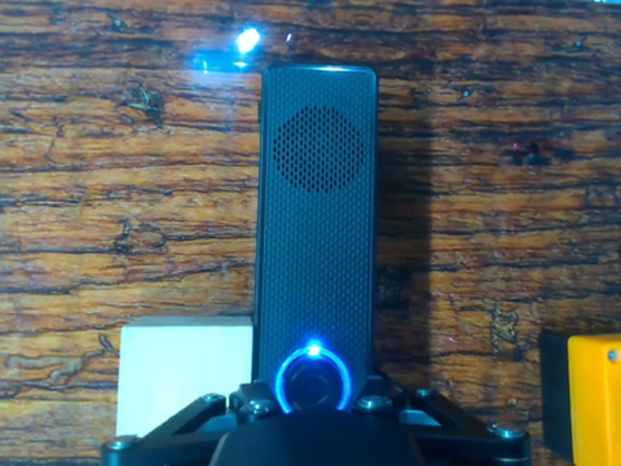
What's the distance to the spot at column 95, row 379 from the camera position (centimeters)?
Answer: 32.3 cm from the camera.
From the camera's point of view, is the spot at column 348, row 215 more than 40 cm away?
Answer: no
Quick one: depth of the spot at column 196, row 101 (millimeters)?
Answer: It's roughly 339 mm from the lens.
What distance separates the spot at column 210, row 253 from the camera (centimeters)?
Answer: Its depth is about 33.5 cm.
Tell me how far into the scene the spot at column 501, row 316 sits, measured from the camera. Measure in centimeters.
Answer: Roughly 35.7 cm.
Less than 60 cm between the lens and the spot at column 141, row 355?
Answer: yes
